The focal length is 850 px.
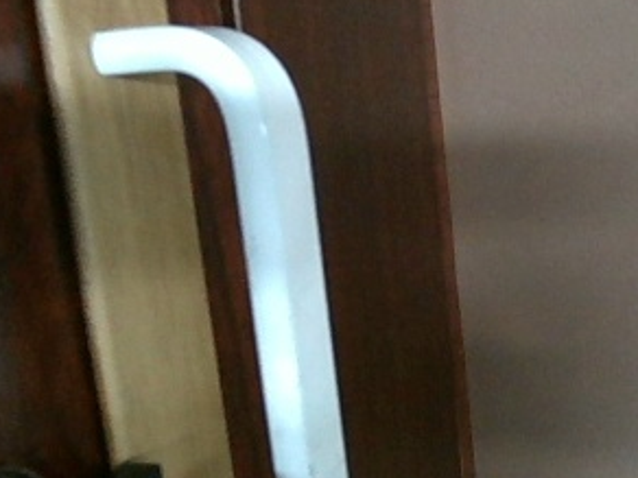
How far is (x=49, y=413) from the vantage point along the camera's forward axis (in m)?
0.145

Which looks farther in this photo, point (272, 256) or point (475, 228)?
point (475, 228)

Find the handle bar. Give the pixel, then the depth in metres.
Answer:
(291, 317), 0.142 metres

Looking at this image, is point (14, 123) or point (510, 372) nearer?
point (14, 123)

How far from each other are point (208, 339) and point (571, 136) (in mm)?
148

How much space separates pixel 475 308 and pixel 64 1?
0.193 m

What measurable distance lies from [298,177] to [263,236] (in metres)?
0.011

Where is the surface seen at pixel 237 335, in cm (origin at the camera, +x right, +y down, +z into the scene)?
(-1.6, 1.9, 17.6)

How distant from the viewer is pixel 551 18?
25.7 cm

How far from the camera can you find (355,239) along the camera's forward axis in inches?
9.26

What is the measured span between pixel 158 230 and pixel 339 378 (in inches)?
3.41

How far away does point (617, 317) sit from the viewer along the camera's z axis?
270mm

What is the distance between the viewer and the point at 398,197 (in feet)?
0.855

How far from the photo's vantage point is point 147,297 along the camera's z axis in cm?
15.6

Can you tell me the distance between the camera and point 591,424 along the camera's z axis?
283 millimetres

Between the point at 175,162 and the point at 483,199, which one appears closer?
the point at 175,162

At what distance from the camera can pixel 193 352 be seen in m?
0.166

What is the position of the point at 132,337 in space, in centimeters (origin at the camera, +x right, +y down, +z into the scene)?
(-3.1, 1.7, 15.4)
